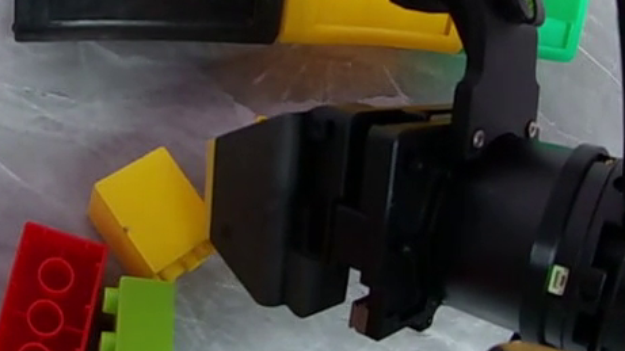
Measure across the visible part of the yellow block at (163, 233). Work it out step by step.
True size ≈ 4.5 cm
Opposite edges: (120, 168), (188, 271)
Apparent size = sqrt((188 - 120)^2 + (271 - 168)^2) = 123 px
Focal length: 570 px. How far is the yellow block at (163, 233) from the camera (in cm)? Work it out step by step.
Depth = focal length * true size / apparent size = 570 * 4.5 / 123 = 20.9 cm
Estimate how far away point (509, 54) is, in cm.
15.1
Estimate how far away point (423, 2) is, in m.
0.164
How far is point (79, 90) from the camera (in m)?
0.250
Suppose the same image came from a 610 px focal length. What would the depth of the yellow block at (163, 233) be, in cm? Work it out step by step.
Depth = focal length * true size / apparent size = 610 * 4.5 / 123 = 22.3 cm
